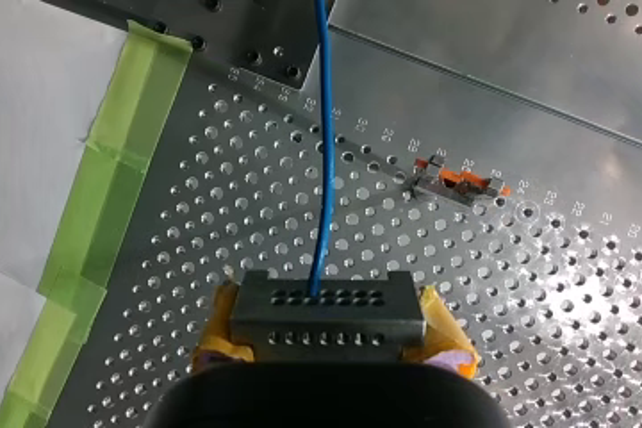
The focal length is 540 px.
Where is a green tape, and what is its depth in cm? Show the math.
Pixel: (129, 122)
Endpoints: (61, 223), (120, 244)
Size in pixels = sqrt((120 - 61)**2 + (244 - 223)**2) = 63 px
Real size ~ 4.8 cm
Distance from the camera = focal length * real size / size in pixels = 540 * 4.8 / 63 = 41.1 cm
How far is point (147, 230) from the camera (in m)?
0.402
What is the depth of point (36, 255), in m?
0.412
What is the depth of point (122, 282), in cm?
40.6
